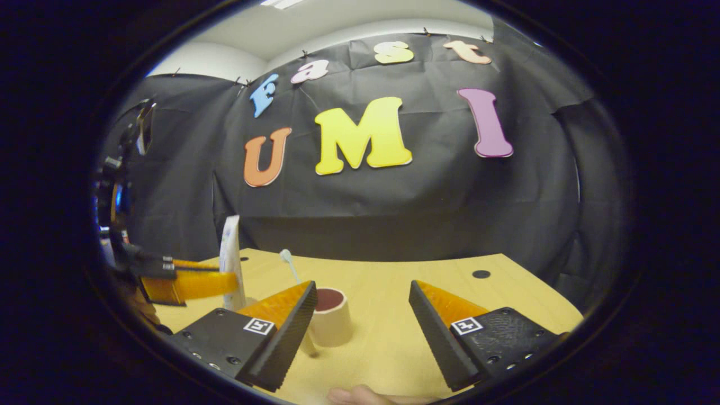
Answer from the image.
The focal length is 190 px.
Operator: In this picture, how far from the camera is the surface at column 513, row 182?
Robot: About 40.3 cm.
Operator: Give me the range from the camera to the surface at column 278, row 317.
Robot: About 8.0 cm.
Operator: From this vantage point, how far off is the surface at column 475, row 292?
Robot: Its depth is about 29.4 cm.
